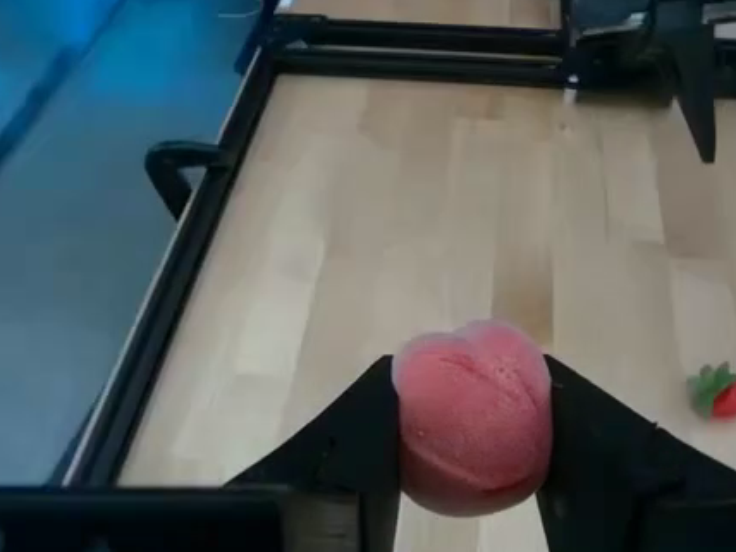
Seen from the camera, the spot at pixel x=47, y=148 lies at a depth of 1959 millimeters.
Between the spot at pixel x=300, y=222 and the spot at pixel x=614, y=441, the object deeper in the scene is the spot at pixel x=300, y=222.
In the real scene, the spot at pixel x=300, y=222 and the spot at pixel x=621, y=66 are separated by 351 millimeters, point to point.
The estimated depth of the spot at pixel x=621, y=66 from the camera is 532 millimeters.
